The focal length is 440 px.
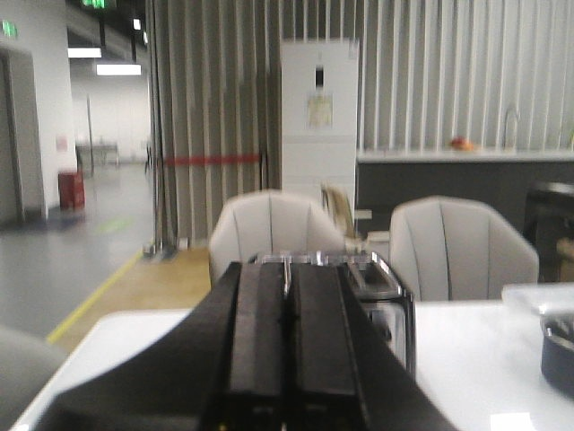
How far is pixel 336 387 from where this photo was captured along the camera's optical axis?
0.072 m

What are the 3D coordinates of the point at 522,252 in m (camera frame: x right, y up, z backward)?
(0.778, -0.189, -1.470)

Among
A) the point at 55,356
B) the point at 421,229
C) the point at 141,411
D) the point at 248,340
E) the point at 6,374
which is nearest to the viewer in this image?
the point at 141,411

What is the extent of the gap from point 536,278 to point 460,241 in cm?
25.7

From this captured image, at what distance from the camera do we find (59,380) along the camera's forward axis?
2.403 feet

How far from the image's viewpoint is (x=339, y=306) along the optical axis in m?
0.096

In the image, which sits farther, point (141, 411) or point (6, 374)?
point (6, 374)

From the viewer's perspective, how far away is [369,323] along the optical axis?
3.56 inches

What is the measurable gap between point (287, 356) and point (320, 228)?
1585 mm

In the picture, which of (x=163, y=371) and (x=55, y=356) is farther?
(x=55, y=356)

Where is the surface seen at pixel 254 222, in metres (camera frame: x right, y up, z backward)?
(-0.129, -0.103, -1.697)

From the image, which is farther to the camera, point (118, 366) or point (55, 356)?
point (55, 356)

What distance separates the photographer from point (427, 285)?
1.512 meters

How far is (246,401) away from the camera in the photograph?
0.236 feet

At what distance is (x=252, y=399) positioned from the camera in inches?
2.82

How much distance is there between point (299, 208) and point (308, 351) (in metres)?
1.643

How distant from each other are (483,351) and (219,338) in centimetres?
88.4

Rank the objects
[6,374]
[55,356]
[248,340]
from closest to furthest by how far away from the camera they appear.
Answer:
[248,340], [6,374], [55,356]

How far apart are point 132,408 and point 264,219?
1.656 meters

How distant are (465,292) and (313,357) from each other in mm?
1608

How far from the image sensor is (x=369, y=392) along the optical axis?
0.071 metres

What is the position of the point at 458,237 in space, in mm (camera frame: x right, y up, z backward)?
(606, -148, -1565)

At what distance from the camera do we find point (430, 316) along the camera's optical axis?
38.35 inches
